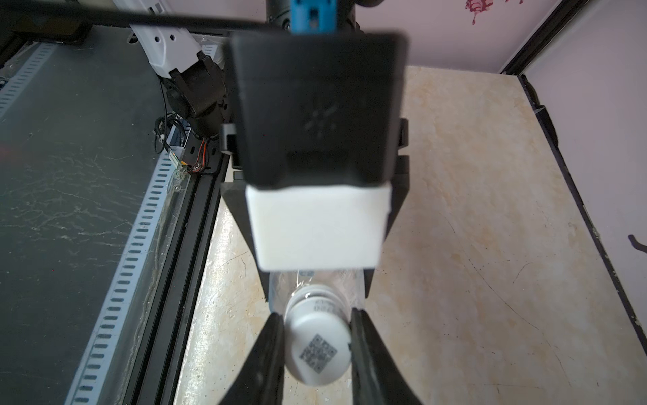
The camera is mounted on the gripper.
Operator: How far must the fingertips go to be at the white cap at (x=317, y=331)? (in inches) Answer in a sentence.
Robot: The Euclidean distance from the gripper fingertips to the white cap at (x=317, y=331) is 0.2 in.
